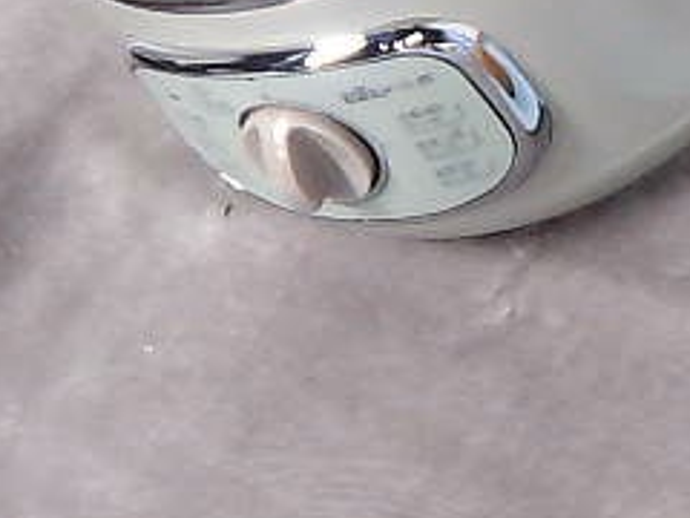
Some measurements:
Measure the width of the knob located at (311, 156) from the image. Around 1.6 inches across.
distance from camera to the knob located at (311, 156)? Around 14.0 inches.
